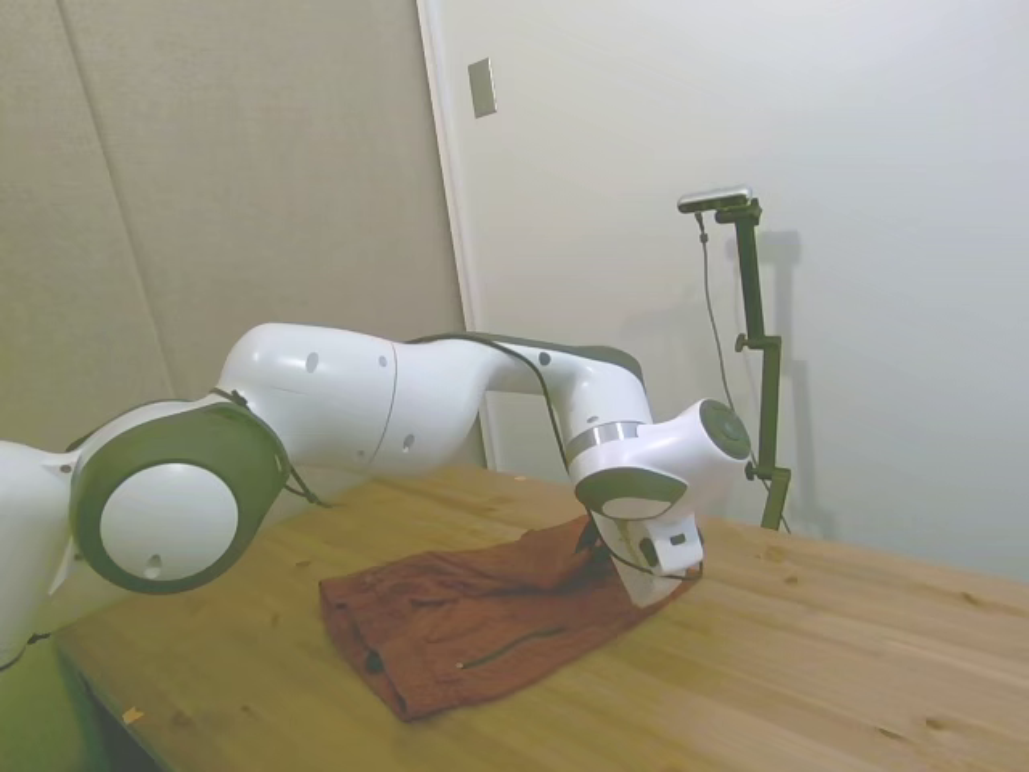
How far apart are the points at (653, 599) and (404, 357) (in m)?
0.427
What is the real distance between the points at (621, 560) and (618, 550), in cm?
1.2
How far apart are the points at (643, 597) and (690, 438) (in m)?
0.232
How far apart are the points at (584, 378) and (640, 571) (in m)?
0.250
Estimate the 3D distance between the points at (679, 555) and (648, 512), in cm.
10.7
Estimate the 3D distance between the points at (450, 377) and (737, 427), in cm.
29.6
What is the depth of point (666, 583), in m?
0.697
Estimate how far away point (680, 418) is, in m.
0.603
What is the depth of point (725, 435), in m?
0.594
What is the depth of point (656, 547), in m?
0.677
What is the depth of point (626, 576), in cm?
75.1
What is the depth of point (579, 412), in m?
0.623
